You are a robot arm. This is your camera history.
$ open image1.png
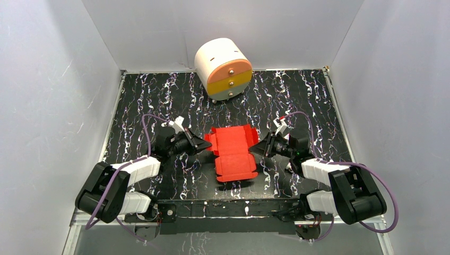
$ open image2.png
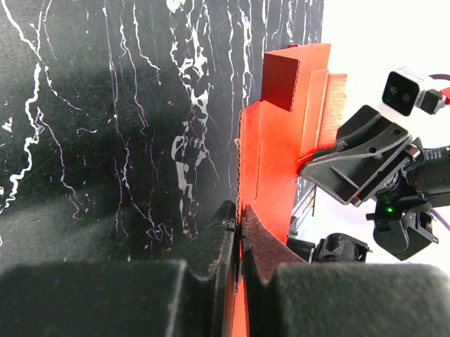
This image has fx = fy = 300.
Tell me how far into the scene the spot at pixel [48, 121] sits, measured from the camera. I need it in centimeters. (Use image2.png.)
15.6
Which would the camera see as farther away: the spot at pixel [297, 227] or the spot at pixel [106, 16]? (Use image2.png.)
spot at pixel [297, 227]
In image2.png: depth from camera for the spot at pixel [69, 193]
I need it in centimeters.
17.1
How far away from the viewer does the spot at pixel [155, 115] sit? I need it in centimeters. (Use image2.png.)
22.4
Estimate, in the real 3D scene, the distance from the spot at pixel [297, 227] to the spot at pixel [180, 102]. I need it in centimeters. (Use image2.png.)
51.6
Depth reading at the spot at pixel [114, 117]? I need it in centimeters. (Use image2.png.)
19.2
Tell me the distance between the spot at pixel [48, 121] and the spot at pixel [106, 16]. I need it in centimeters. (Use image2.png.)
7.0
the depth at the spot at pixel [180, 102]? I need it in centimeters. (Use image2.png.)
24.9
